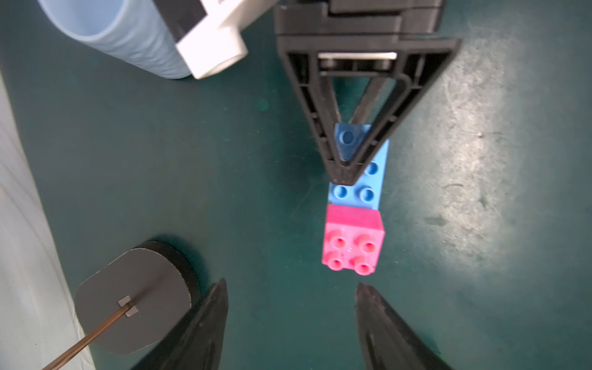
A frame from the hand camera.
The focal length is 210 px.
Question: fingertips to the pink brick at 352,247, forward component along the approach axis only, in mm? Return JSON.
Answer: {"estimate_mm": 26}

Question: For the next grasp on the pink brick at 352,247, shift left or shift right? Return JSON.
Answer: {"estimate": "right"}

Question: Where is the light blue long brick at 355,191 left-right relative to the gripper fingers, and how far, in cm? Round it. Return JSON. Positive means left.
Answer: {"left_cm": -4}

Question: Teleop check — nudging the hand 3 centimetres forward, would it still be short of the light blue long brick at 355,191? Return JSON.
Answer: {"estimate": true}

